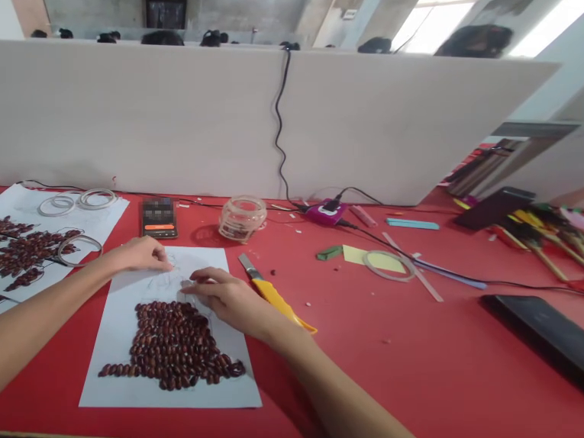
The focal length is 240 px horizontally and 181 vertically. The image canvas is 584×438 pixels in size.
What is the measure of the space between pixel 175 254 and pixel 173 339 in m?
0.18

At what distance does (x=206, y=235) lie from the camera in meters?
0.51

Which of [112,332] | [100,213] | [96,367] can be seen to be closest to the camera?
[96,367]

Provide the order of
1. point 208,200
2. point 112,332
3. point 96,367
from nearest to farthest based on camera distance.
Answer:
point 96,367, point 112,332, point 208,200

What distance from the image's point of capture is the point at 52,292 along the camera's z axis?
18.8 cm

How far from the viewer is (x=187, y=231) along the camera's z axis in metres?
0.49

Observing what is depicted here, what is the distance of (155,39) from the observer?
0.66 metres

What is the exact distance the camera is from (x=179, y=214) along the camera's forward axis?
530mm

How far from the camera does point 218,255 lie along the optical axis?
47.5cm

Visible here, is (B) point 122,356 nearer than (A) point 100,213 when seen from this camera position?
Yes

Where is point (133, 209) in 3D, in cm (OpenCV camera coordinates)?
(-34.9, -2.5, 48.3)

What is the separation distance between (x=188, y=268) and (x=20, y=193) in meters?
0.51

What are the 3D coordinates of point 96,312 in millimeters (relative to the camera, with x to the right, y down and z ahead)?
(-273, 194, 288)

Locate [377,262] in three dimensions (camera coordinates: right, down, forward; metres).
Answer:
(0.151, 0.111, 0.616)

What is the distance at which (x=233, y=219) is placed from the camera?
0.47 metres

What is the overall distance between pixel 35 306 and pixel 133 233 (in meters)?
0.29

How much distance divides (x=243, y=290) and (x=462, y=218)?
730 millimetres

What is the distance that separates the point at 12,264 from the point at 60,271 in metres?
0.09

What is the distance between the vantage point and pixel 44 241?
323 millimetres

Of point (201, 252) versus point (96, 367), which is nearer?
point (96, 367)

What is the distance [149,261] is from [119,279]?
0.09 metres

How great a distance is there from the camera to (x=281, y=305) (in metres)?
0.42

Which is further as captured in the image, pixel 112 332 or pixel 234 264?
pixel 234 264
